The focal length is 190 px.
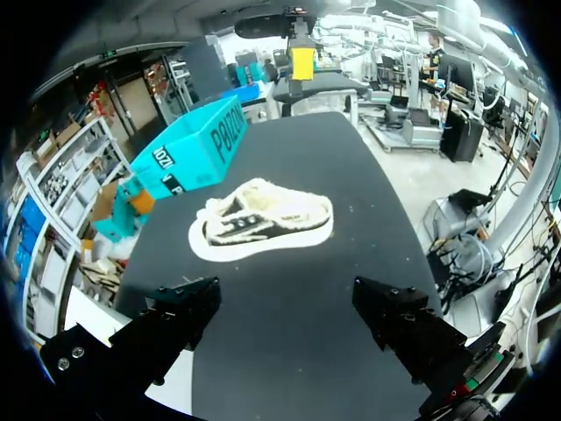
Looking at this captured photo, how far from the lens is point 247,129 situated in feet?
2.318

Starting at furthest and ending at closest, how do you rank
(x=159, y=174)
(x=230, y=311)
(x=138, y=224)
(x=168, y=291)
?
(x=138, y=224)
(x=159, y=174)
(x=230, y=311)
(x=168, y=291)

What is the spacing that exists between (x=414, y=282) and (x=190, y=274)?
387mm

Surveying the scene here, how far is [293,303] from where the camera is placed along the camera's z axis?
24.6 cm

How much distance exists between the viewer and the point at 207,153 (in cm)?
40.4

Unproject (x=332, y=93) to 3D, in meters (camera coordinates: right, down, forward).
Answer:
(0.338, -0.872, 1.090)

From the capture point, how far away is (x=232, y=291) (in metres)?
0.274

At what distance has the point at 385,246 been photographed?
27.2 cm

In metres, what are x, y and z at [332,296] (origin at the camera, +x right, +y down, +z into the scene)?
(0.067, 0.116, 0.241)

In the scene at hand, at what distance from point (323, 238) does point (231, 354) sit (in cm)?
23.4

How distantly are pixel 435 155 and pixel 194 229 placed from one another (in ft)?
7.451

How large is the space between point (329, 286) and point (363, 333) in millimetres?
89

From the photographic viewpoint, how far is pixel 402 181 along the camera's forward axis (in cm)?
132.7

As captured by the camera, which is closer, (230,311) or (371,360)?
(371,360)

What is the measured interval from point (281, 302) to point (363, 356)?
14.3 cm

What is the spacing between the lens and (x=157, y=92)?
2248 mm

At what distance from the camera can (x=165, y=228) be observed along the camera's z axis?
0.410 metres

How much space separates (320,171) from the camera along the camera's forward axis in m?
0.427

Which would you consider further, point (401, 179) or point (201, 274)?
point (401, 179)

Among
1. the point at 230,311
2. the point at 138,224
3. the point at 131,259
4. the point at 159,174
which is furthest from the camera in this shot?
the point at 138,224

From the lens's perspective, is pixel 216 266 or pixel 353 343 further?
pixel 216 266

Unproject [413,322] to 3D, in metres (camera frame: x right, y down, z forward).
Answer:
(0.048, 0.040, 0.048)

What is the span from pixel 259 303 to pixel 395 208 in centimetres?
29.7
